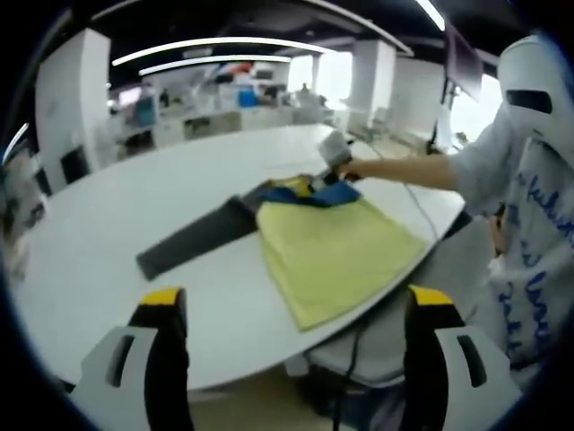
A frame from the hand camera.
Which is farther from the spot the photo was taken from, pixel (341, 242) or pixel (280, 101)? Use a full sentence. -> Seen from the camera, of pixel (341, 242) and pixel (280, 101) the further one is pixel (280, 101).
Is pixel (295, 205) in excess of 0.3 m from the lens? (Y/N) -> Y
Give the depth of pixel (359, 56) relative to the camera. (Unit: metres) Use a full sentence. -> Pixel (359, 56) is at a depth of 3.351 m.
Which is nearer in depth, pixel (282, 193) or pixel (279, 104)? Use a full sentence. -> Depth-wise, of pixel (282, 193) and pixel (279, 104), the nearer is pixel (282, 193).
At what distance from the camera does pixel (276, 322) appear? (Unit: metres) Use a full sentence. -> The scene depth at pixel (276, 322) is 0.262 m.
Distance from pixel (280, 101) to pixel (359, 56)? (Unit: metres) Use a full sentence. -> Between pixel (359, 56) and pixel (280, 101), the distance is 2.847 m.
